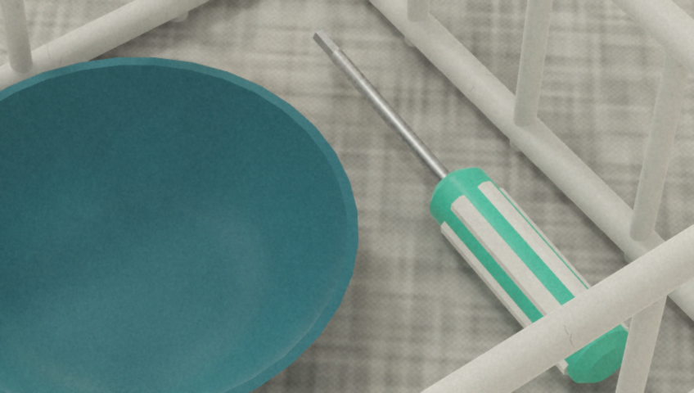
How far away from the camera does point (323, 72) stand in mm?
619

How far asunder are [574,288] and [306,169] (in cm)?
8.1

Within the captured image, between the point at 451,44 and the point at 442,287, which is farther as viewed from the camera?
the point at 451,44

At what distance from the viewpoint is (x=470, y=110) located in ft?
2.003

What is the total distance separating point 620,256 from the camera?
1.894 ft

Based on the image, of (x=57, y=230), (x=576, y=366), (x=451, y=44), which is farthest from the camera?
(x=451, y=44)

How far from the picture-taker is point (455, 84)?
60.9 cm

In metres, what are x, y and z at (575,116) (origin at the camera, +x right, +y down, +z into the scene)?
(0.068, -0.024, 0.610)

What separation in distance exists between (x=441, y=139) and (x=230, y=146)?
0.213ft

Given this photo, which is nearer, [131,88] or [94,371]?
[94,371]

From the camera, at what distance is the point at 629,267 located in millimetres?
458

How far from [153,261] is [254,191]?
0.035 m

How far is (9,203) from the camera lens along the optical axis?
0.573 meters

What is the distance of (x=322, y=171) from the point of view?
56.1 cm

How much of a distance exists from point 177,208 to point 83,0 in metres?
0.091

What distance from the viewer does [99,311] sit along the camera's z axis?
557 millimetres

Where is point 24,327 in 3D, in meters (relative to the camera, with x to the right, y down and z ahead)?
(-0.087, 0.035, 0.553)

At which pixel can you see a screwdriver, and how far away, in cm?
(496, 237), 55.6 cm
